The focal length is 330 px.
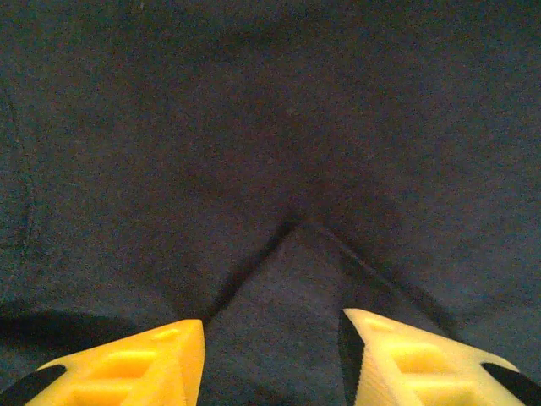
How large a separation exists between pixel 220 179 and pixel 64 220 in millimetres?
49

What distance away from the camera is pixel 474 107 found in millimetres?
88

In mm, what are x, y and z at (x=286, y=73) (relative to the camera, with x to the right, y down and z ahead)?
(5, -34, 86)

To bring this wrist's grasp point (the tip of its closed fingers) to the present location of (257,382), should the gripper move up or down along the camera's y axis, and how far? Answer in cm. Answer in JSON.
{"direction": "down", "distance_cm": 2.8}

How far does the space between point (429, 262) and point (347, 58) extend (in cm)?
6.5

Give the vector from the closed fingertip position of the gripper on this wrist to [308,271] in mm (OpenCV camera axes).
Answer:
(12, -14, 10)

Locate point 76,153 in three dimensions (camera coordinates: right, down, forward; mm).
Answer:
(-53, -14, 93)

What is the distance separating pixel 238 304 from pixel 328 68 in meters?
0.07

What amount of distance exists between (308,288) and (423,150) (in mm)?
53

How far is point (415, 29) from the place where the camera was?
8.2 centimetres

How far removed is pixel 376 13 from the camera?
0.08 meters

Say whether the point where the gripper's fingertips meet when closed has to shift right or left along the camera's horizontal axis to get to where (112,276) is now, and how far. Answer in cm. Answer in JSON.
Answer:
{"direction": "left", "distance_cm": 5.0}

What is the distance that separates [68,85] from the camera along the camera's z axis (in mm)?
87

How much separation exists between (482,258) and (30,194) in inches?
5.40

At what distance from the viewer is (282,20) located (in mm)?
82

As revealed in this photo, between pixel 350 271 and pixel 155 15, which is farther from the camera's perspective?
pixel 350 271

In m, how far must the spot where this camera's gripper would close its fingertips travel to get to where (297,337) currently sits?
0.02

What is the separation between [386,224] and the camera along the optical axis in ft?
0.32

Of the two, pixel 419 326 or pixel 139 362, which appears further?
pixel 419 326

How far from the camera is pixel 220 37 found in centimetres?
8.3

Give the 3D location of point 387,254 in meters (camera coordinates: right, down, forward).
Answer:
(0.037, 0.015, 0.101)

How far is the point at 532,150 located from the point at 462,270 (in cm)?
3.9

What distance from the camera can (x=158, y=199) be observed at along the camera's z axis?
0.10m

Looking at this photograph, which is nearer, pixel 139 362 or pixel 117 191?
pixel 139 362

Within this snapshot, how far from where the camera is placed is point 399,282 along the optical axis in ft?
0.34
